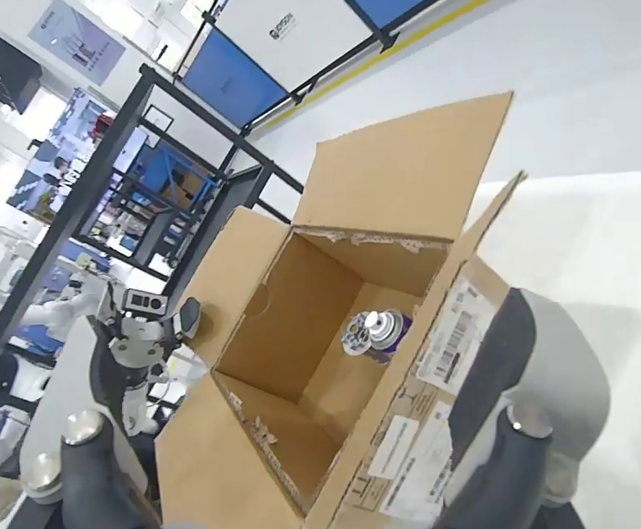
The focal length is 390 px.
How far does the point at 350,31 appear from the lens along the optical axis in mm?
2951

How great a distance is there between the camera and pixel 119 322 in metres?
0.516

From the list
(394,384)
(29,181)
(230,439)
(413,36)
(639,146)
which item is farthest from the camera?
(29,181)

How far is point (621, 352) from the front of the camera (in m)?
0.310

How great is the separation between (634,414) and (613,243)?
0.497 ft

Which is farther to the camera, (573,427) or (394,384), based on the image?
(394,384)

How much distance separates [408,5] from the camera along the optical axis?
8.435 ft

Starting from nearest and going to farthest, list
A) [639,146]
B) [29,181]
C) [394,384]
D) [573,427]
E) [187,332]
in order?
[573,427] < [394,384] < [187,332] < [639,146] < [29,181]

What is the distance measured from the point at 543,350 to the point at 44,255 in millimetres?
934

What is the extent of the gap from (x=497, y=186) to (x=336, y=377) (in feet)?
1.101

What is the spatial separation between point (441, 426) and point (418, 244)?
0.149m

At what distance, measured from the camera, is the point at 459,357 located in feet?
1.001

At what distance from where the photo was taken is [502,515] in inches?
2.42

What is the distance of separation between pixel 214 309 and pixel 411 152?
352 mm

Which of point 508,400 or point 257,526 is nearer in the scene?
point 508,400

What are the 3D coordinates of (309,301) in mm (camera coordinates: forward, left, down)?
(576, 18, 59)

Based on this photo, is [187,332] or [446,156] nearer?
[446,156]

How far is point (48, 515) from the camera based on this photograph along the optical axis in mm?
68

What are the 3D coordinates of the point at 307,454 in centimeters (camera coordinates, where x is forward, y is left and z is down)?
(40.4, 1.4, 19.8)

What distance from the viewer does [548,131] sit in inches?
53.86

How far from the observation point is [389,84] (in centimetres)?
260.4

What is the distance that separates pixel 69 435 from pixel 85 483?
12mm

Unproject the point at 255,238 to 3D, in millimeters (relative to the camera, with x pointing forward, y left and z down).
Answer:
(583, 97, -32)
